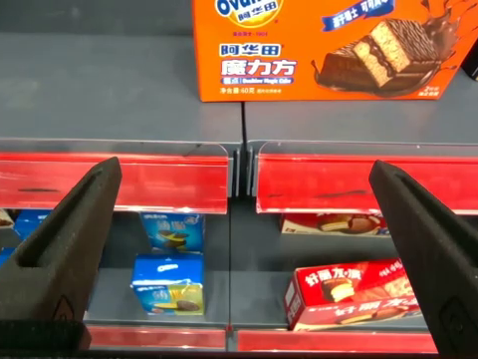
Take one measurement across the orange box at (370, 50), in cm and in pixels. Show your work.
True size ≈ 17.4 cm
Edge pixels: (195, 50), (468, 50)
Size in the image = 468 - 195 = 273 px
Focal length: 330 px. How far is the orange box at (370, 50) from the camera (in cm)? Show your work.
Distance from the camera = focal length * true size / size in the image = 330 * 17.4 / 273 = 21.0 cm
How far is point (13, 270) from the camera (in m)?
0.073
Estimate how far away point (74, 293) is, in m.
0.082
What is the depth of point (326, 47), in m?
0.204
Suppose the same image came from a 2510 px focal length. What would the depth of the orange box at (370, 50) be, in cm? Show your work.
Distance from the camera = focal length * true size / size in the image = 2510 * 17.4 / 273 = 160.0 cm
